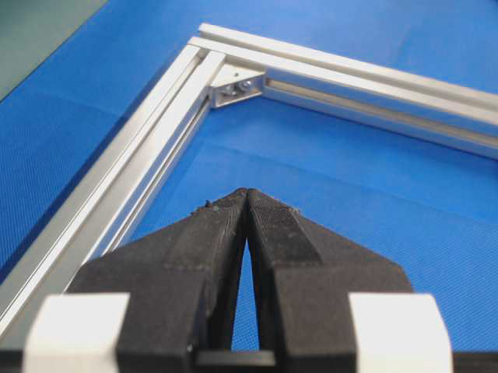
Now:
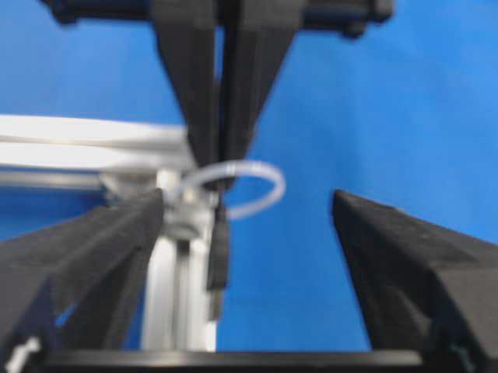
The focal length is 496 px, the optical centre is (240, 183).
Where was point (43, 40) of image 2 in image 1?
[441, 45]
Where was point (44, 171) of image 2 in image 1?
[477, 129]
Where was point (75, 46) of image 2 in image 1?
[468, 53]
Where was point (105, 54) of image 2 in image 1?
[493, 62]
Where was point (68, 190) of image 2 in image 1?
[483, 150]
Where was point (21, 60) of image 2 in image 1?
[427, 55]
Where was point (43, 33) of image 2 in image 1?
[440, 39]
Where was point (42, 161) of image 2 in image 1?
[483, 118]
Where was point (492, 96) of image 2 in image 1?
out of view
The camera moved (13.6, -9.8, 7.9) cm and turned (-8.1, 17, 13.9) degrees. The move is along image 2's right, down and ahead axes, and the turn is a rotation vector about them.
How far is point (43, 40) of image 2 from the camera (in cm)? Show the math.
Same point in image 1: (441, 45)
Lens distortion: small
With the camera's turn undone = (441, 45) rotated by (8.1, -17, -13.9) degrees = (245, -50)
Parallax in x = 245 − 43 = 202 px
Pixels from centre = 245 − 240 = 5 px
Depth = (focal length × move right − pixels from centre × move ahead) ÷ parallax = (496 × 13.6 − 5 × 7.9) ÷ 202 = (6745.6 − 39.5) ÷ 202 = 6706.1 ÷ 202 = 33.2 cm
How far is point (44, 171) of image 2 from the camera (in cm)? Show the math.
Same point in image 1: (477, 129)
Lens distortion: small
With the camera's turn undone = (477, 129) rotated by (8.1, -17, -13.9) degrees = (294, 29)
Parallax in x = 294 − 44 = 250 px
Pixels from centre = 294 − 240 = 54 px
Depth = (focal length × move right − pixels from centre × move ahead) ÷ parallax = (496 × 13.6 − 54 × 7.9) ÷ 250 = (6745.6 − 426.6) ÷ 250 = 6319 ÷ 250 = 25.3 cm
